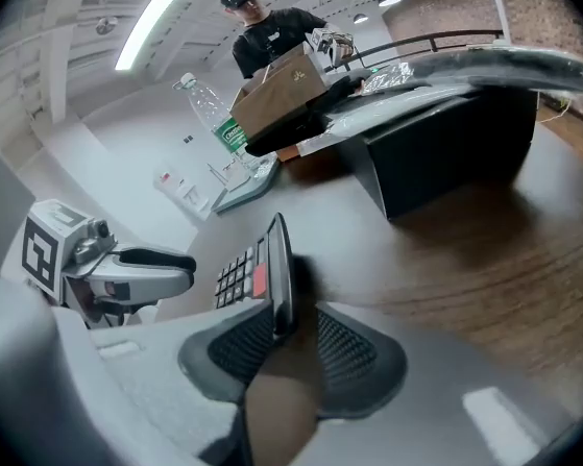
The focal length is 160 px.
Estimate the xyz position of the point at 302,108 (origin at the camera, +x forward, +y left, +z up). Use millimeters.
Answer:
(236, -20, 223)

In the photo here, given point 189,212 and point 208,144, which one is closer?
point 189,212

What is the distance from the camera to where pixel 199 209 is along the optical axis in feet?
6.899

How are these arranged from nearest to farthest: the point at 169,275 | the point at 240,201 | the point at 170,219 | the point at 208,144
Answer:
1. the point at 169,275
2. the point at 240,201
3. the point at 170,219
4. the point at 208,144

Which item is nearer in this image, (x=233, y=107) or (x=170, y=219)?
(x=233, y=107)

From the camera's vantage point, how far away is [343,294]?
131 millimetres

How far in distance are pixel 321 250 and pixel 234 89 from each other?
513.3cm

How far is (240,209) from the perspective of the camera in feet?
1.214

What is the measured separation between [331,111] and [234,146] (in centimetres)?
25.9

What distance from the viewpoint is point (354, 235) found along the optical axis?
15.9 centimetres

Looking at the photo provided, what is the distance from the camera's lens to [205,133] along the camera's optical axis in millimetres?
2592

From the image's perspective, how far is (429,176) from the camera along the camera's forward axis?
102mm

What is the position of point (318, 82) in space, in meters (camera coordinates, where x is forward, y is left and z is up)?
(0.192, -0.044, 0.243)

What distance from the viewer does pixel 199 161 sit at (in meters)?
2.481

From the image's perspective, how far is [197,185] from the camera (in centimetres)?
241.0

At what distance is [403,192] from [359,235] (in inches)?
2.34

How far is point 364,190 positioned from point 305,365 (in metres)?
0.200

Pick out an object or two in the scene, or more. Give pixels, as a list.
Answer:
- calculator [276, 259]
